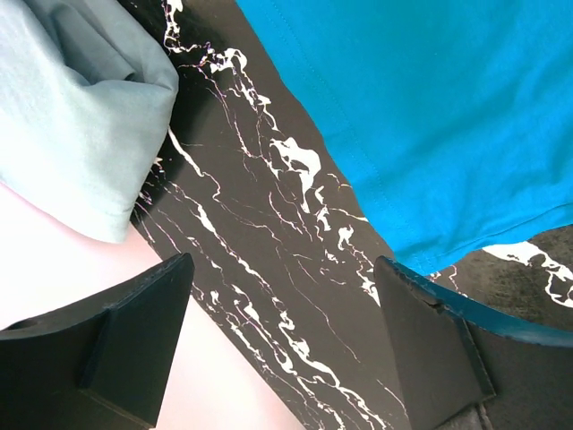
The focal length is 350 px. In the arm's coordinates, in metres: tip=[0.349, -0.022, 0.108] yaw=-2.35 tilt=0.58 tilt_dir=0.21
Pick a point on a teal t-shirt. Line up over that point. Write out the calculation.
Teal t-shirt: pixel (439, 100)
Where the gripper would land: (358, 178)
Gap right in the picture ≈ 0.036 m
Gap up in the picture ≈ 0.053 m
Picture right, in the arm's axes = (cos(yaw), sin(yaw)) = (cos(-2.35), sin(-2.35)) = (-0.703, -0.711)
Picture up, in the arm's axes = (-sin(yaw), cos(yaw)) = (0.711, -0.703)
Move = gap right * picture right + gap up * picture up = 0.036 * (-0.703, -0.711) + 0.053 * (0.711, -0.703) = (0.012, -0.063) m
New position = tip + move = (0.349, -0.022) + (0.012, -0.063) = (0.361, -0.085) m
Length of the move = sqrt(0.012^2 + (-0.063)^2) = 0.064 m
Already lined up (within 0.02 m)? 0.064 >= 0.02, so no
